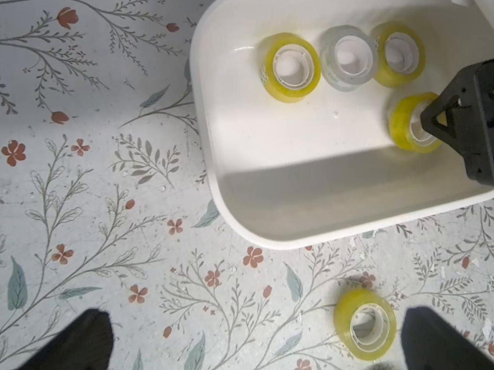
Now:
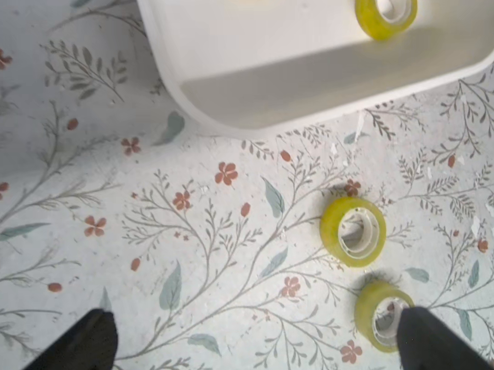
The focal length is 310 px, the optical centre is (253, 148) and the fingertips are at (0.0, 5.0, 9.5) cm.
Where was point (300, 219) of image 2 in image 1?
[316, 305]
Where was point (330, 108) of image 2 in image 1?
[347, 227]
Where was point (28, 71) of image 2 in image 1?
[101, 158]
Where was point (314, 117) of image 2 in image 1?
[331, 234]
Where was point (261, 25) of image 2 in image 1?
[296, 129]
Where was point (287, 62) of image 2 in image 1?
[315, 162]
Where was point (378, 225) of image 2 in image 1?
[389, 321]
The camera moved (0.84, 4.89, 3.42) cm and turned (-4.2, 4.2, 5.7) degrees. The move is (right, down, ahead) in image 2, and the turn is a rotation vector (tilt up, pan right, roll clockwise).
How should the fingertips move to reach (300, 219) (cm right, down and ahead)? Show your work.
Same point in image 1: (316, 305)
Lens distortion: small, but non-square pixels can throw off triangulation
Depth: about 24.2 cm
Right of the camera: about 3.7 cm
Down from the camera: about 5.2 cm
From the fingertips = (right, down, depth) - fingertips = (3.7, 5.2, 24.2) - (0.0, 5.0, 9.5) = (3.7, 0.2, 14.7) cm
Would closing now pinch that exact spot? no
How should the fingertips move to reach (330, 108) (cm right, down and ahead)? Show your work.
Same point in image 1: (347, 227)
Lens distortion: small, but non-square pixels can throw off triangulation
Depth: about 17.8 cm
Right of the camera: about 4.5 cm
Down from the camera: about -2.1 cm
From the fingertips = (right, down, depth) - fingertips = (4.5, -2.1, 17.8) - (0.0, 5.0, 9.5) = (4.5, -7.1, 8.3) cm
Would closing now pinch that exact spot? no
